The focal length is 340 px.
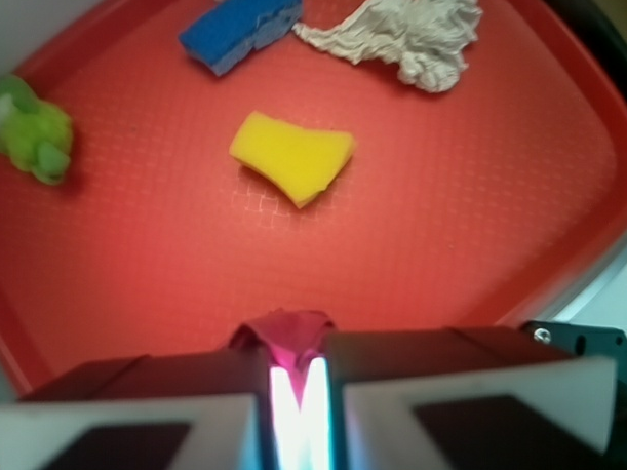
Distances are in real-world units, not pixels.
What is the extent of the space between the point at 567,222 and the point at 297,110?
0.591 ft

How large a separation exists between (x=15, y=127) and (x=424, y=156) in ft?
0.767

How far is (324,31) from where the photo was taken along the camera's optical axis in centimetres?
20.2

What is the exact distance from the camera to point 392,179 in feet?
0.663

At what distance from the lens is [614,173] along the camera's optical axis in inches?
8.23

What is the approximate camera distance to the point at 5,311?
0.187 metres

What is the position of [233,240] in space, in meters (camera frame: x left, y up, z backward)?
(0.047, -0.003, -0.197)

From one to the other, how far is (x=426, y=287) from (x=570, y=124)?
14.2 cm

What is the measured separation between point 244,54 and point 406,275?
16.4cm

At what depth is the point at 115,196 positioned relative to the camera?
196mm

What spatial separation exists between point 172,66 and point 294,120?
0.084 meters

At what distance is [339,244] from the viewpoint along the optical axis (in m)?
0.199

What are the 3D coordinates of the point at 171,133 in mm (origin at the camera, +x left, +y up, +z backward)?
(85, 61, -200)

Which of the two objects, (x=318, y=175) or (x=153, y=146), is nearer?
(x=318, y=175)

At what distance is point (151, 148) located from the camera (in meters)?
0.199

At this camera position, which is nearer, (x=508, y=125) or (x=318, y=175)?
(x=318, y=175)

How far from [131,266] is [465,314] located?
0.199m

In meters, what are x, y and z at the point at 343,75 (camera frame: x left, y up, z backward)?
(-0.018, 0.097, -0.205)

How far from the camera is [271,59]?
0.204m

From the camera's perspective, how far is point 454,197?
203 mm
